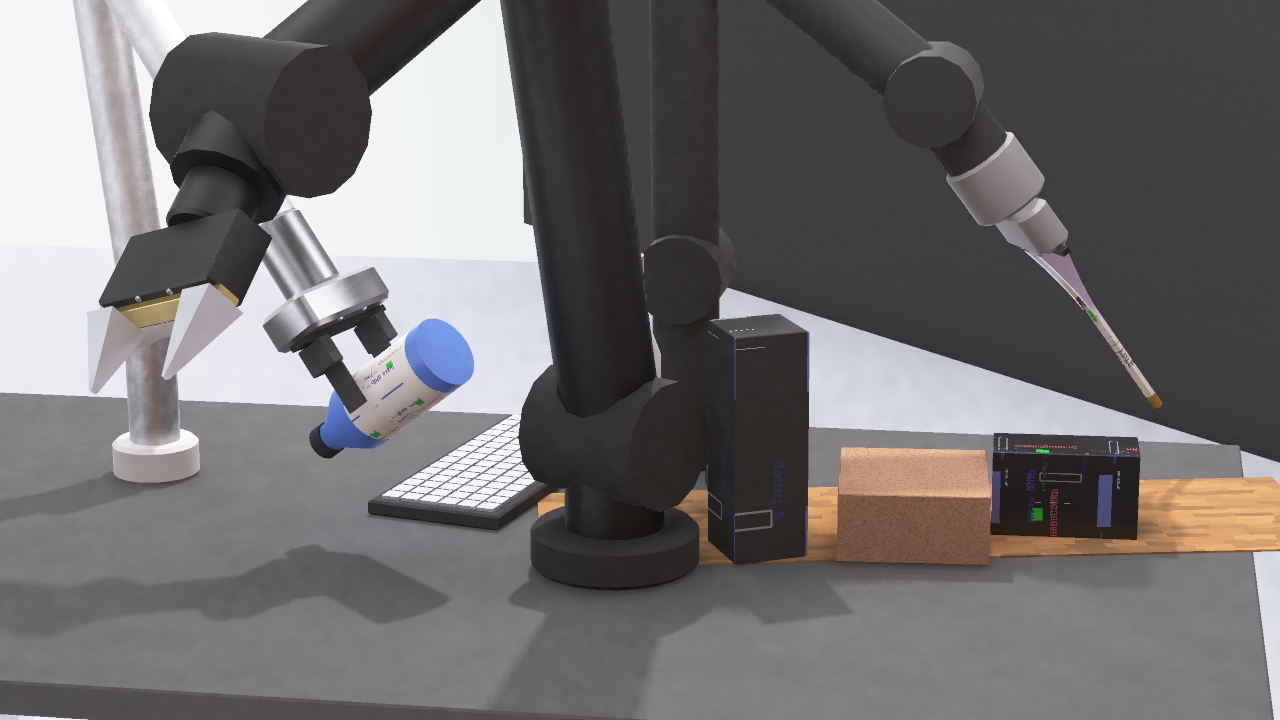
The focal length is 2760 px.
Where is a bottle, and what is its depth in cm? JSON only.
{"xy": [397, 388], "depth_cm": 232.1}
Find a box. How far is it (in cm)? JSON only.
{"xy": [1065, 486], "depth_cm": 240.1}
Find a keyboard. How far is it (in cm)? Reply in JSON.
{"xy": [468, 484], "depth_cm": 252.3}
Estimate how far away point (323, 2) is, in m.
2.018
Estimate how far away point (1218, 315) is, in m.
5.582
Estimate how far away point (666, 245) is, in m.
2.565
